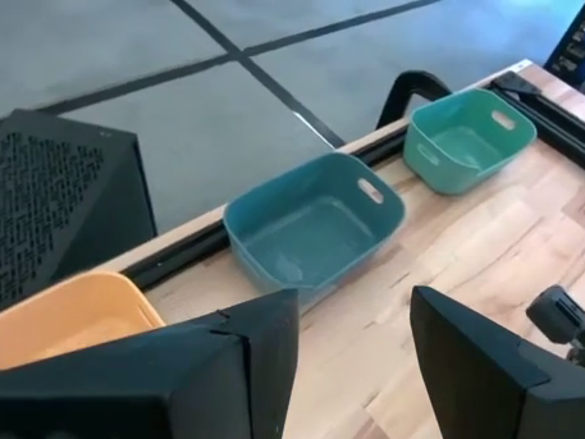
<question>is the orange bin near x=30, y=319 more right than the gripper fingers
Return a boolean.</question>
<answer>false</answer>
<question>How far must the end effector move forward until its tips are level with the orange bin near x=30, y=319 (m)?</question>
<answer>~0.15 m</answer>
